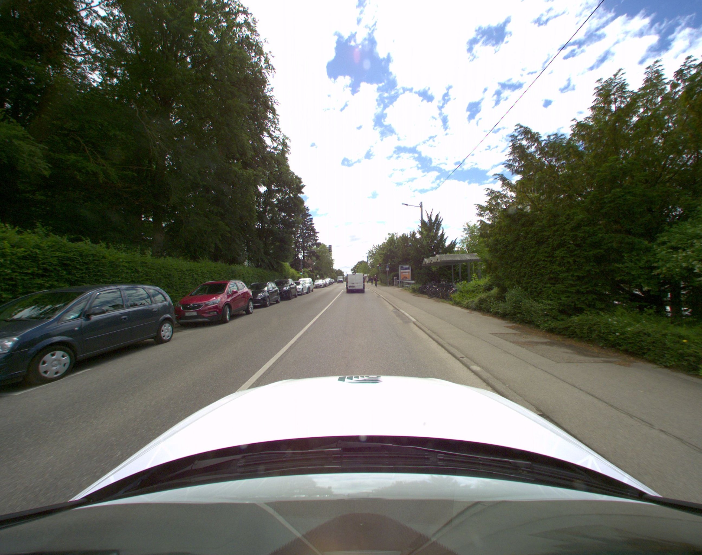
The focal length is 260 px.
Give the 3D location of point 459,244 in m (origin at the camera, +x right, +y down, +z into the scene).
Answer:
(7.56, -2.28, 19.17)

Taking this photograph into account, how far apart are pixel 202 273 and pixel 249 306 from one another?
202 inches

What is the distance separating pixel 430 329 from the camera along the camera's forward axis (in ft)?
23.6

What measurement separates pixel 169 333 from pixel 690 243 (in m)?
10.9

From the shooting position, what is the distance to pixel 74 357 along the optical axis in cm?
467

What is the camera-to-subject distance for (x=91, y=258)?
8705 mm

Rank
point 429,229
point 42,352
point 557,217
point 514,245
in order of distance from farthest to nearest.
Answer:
point 429,229
point 514,245
point 557,217
point 42,352

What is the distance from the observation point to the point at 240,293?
1155 centimetres

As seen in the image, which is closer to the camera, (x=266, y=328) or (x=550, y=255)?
(x=550, y=255)

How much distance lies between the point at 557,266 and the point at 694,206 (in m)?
2.36

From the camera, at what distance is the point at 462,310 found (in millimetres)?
10801

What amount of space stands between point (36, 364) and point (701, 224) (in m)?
11.0

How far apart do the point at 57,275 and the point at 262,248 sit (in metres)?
17.9

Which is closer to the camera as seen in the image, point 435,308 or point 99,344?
point 99,344

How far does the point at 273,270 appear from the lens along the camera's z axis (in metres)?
29.5

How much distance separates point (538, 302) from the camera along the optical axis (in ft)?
23.0

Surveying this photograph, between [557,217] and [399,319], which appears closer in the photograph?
[557,217]

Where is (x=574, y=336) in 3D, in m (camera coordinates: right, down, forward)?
(4.85, 1.33, 5.84)

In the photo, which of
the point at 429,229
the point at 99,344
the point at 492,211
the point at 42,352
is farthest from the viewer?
the point at 429,229

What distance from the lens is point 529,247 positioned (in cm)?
706

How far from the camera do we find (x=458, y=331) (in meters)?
6.83

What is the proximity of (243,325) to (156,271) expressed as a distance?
5.94 metres

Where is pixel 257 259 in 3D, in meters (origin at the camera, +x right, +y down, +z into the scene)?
(-10.01, -1.64, 26.82)
